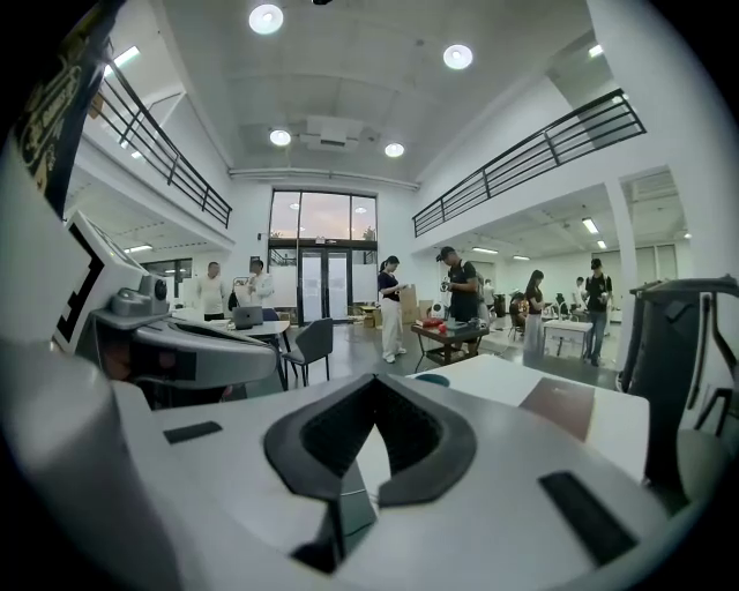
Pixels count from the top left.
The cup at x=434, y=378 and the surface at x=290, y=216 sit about six hundred thirty-three centimetres from each other.
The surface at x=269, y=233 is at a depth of five hundred five centimetres.
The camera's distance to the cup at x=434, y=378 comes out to thirty-five centimetres.
